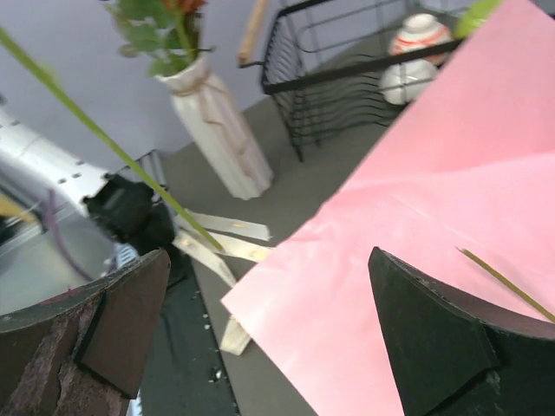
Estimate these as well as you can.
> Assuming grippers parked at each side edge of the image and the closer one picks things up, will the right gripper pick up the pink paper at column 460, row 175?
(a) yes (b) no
a
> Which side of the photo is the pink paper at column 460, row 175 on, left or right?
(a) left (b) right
b
